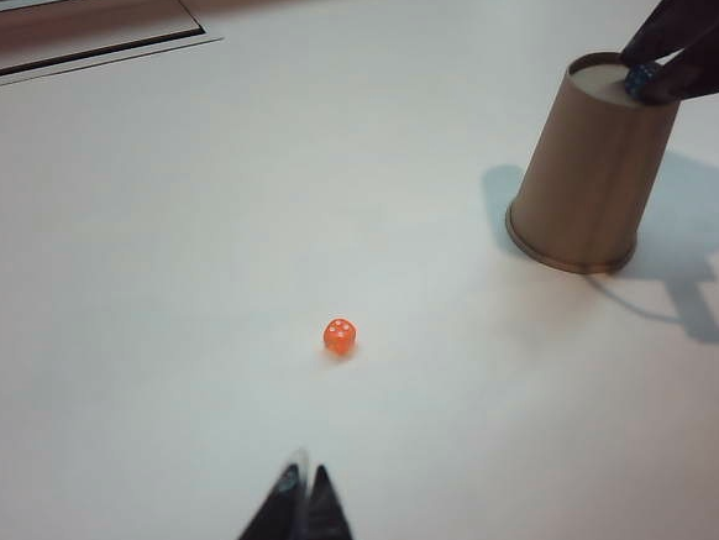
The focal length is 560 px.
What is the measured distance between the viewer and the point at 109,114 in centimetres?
40.5

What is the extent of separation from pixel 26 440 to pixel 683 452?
10.64 inches

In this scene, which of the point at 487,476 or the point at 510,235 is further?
the point at 510,235

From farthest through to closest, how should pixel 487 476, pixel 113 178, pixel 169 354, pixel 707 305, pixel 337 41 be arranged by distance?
pixel 337 41
pixel 113 178
pixel 707 305
pixel 169 354
pixel 487 476

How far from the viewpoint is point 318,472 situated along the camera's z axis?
225 millimetres

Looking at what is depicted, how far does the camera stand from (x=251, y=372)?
0.257 meters

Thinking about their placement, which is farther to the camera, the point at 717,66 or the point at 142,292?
the point at 142,292

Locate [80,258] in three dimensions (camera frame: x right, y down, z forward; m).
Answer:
(-0.151, -0.006, 0.306)

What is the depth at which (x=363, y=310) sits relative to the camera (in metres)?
0.283

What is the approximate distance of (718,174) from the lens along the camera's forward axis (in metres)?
0.366

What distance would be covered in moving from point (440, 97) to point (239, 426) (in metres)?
0.299

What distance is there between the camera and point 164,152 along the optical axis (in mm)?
374

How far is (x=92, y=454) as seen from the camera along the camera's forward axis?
0.229 meters

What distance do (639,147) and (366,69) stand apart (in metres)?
0.261

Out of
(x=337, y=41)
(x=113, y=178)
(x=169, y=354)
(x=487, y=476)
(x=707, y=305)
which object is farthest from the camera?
(x=337, y=41)

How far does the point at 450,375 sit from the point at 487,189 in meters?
0.143

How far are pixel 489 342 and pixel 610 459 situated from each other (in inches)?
2.74

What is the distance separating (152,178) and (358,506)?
24.1 centimetres

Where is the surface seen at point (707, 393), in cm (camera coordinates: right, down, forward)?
(15.5, 5.5, 25.2)

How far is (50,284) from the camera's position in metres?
0.292

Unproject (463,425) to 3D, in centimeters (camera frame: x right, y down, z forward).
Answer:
(4.4, 6.6, 23.9)

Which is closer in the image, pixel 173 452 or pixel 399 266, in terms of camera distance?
pixel 173 452

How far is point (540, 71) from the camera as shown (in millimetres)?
460
